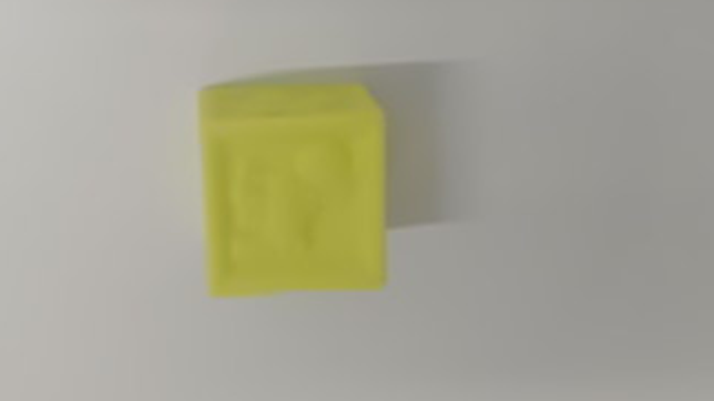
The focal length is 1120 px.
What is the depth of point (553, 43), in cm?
36.6
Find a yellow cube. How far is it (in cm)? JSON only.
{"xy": [293, 153], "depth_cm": 32.6}
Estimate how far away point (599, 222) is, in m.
0.384
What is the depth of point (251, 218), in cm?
33.1
